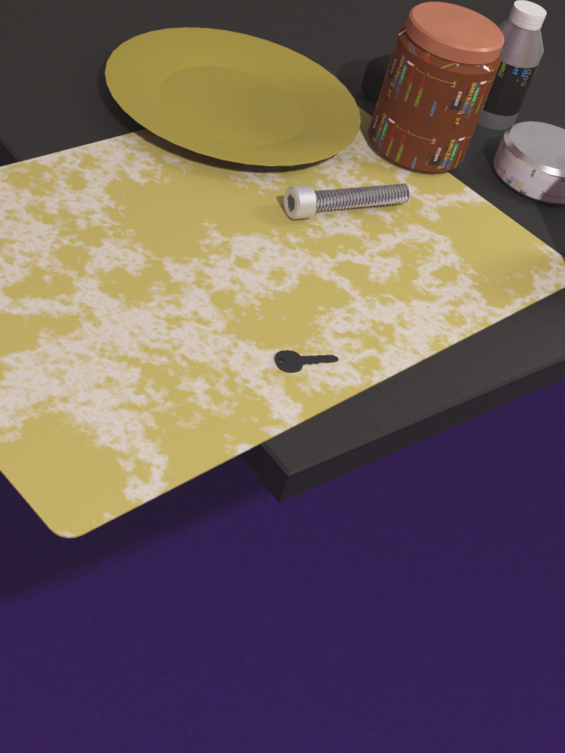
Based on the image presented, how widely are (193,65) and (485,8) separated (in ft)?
1.378

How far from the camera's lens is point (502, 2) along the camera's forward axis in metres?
1.267

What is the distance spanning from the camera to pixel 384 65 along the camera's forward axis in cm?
101.0

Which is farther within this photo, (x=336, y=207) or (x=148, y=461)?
(x=336, y=207)

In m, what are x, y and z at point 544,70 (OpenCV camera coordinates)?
(0.272, -0.318, 1.160)

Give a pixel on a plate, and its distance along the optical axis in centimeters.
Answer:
[232,96], 96.6 centimeters

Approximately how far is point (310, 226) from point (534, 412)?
4.634 ft

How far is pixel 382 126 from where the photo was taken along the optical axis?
938mm

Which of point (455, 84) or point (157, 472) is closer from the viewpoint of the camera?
point (157, 472)

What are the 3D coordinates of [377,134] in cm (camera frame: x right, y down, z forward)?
(8.0, -20.5, 94.8)

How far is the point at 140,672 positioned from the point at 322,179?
90.9 centimetres

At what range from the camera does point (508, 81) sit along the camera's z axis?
100.7cm

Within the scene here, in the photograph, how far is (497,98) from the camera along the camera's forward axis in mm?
1020

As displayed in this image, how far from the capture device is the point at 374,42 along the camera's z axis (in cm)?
111.8

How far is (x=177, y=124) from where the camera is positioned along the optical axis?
35.68 inches

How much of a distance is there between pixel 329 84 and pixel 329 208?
0.610 ft

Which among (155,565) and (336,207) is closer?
(336,207)

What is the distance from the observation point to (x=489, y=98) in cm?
102.2

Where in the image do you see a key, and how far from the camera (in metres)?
(298, 361), 0.735 metres
